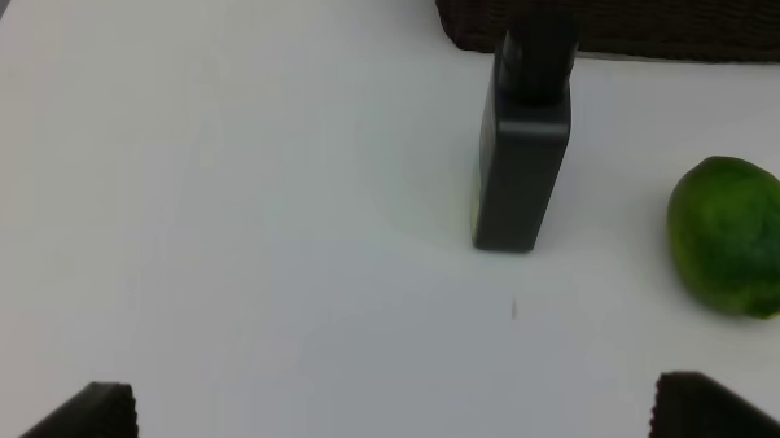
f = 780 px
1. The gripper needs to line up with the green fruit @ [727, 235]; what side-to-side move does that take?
Right 16.9 centimetres
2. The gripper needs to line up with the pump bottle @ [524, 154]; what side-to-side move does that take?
Right 6.7 centimetres
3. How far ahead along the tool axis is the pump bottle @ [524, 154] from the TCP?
23.6 centimetres
